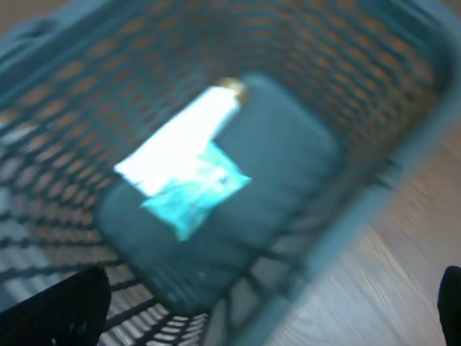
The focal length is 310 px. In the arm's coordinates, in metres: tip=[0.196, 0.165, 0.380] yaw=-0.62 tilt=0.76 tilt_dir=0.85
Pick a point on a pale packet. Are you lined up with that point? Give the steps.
Pale packet: at (197, 191)
Going straight down, the gripper lands at: (243, 273)
Gap right in the image ≈ -0.072 m
Gap up in the image ≈ 0.117 m
Image right, in the arm's axes = (cos(yaw), sin(yaw)) = (cos(-0.62), sin(-0.62)) = (0.814, -0.581)
Image up, in the arm's axes = (-sin(yaw), cos(yaw)) = (0.581, 0.814)
Move = gap right · image right + gap up · image up = -0.072 · (0.814, -0.581) + 0.117 · (0.581, 0.814) = (0.009, 0.137) m
New position = tip + move = (0.196, 0.165) + (0.009, 0.137) = (0.205, 0.302) m
Length of the move = √(0.009² + 0.137²) = 0.137 m
Lined up (within 0.02 m)? 0.137 ≥ 0.02, so no
